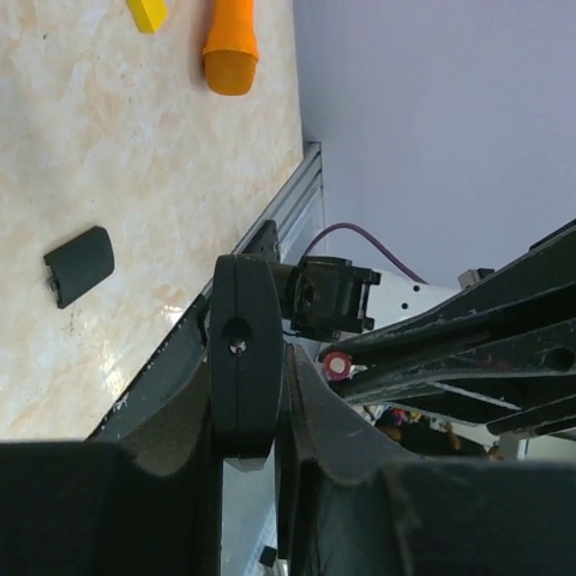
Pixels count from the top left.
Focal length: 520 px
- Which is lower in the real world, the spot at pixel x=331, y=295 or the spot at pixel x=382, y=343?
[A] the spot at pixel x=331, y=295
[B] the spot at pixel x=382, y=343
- [A]
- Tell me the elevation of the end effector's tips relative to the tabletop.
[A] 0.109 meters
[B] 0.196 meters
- [B]
